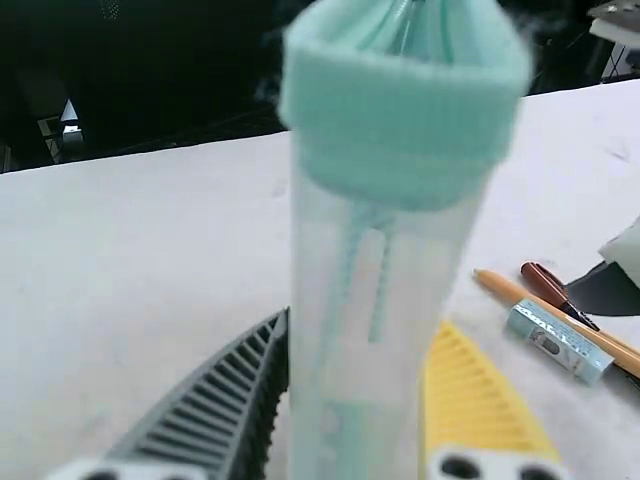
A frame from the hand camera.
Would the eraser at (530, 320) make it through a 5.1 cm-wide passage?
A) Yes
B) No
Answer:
A
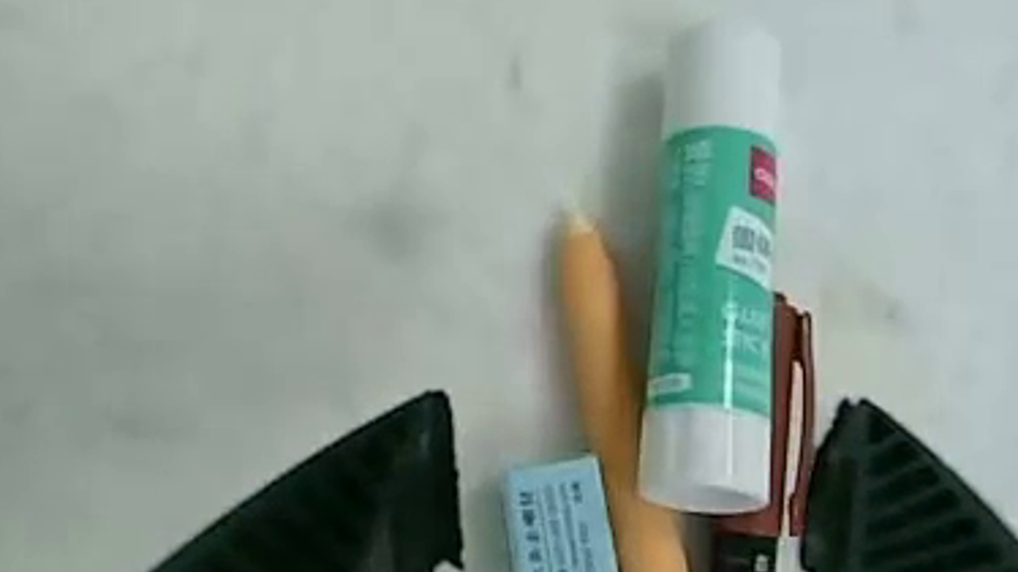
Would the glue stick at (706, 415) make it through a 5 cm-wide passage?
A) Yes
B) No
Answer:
A
